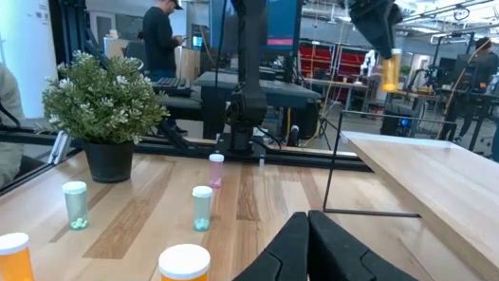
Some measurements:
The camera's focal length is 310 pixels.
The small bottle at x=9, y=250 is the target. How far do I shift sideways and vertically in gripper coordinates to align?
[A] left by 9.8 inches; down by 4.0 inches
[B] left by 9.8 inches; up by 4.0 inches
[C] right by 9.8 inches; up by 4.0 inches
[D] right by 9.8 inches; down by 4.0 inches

A

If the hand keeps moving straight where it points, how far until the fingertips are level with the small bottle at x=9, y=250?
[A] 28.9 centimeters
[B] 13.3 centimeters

B

